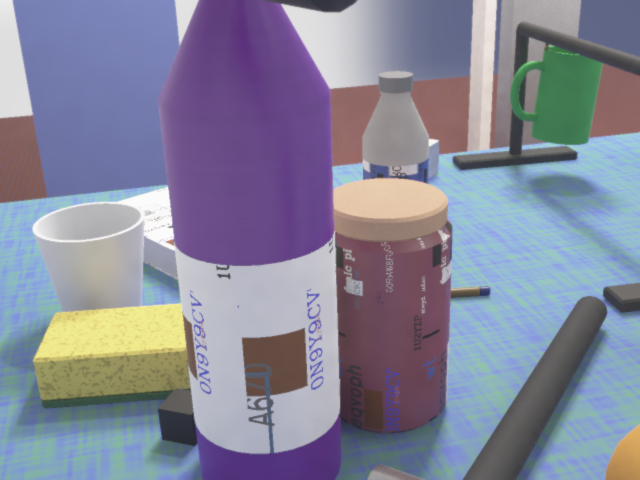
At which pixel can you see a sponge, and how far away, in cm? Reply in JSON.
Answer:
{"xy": [112, 356], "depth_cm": 54.8}

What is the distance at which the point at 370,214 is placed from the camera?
0.468m

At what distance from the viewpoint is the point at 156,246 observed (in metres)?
0.762

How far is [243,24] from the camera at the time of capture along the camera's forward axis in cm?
37.2

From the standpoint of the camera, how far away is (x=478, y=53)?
277.5 centimetres

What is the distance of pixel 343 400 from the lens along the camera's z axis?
518 millimetres

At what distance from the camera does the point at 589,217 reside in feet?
2.806

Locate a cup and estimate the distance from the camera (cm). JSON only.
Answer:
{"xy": [96, 260], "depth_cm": 61.9}

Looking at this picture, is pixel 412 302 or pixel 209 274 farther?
pixel 412 302

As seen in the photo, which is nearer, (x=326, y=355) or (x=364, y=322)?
(x=326, y=355)

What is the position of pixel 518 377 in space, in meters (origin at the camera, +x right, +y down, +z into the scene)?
(0.144, 0.100, 0.575)

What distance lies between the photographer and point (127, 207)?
0.681m

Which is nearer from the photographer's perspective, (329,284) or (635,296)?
(329,284)

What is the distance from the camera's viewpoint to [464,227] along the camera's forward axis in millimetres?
842

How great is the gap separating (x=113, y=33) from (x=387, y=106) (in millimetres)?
2309

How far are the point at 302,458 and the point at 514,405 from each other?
0.145 m

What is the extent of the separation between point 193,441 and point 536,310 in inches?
12.33

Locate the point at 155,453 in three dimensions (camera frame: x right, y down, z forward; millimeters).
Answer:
(-105, 137, 509)

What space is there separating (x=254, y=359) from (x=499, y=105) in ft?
5.823
